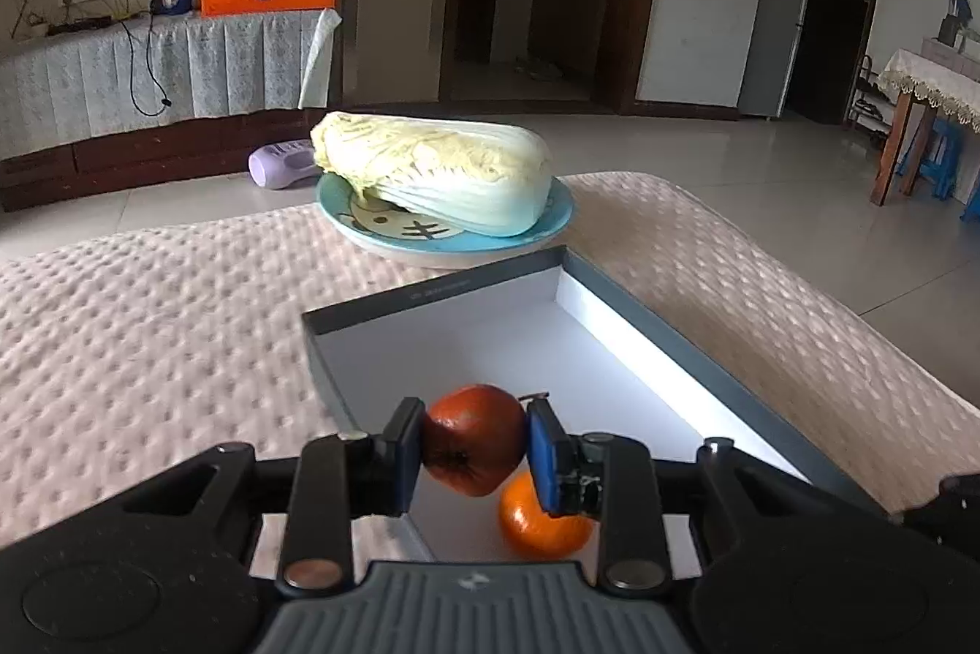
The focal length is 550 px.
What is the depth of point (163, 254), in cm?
37.4
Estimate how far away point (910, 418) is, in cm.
28.3
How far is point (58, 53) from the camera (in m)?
1.129
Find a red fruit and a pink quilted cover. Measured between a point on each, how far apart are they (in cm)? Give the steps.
Red fruit: pixel (475, 431), depth ≈ 13.5 cm
Pink quilted cover: pixel (57, 378), depth ≈ 25.6 cm
Gap across the image ≈ 25.6 cm
Depth gap = 25.6 − 13.5 = 12.1 cm
Straight-line distance = √(gap across the image² + depth gap²) = √(25.6² + 12.1²) = 28.3 cm
